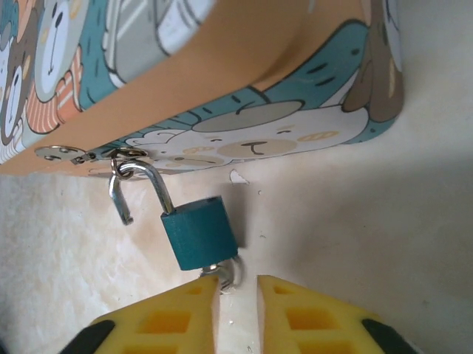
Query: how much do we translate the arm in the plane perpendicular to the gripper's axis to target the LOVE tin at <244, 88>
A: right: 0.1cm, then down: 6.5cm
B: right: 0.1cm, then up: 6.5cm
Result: B
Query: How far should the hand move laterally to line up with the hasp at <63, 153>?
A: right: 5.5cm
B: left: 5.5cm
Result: B
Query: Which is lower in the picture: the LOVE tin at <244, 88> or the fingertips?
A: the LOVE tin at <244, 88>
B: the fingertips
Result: B
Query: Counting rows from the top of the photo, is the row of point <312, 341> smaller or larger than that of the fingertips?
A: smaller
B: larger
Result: B
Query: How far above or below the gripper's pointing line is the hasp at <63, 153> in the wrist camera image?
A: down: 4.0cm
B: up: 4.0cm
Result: B
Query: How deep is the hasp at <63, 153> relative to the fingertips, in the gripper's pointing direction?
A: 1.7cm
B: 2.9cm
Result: A
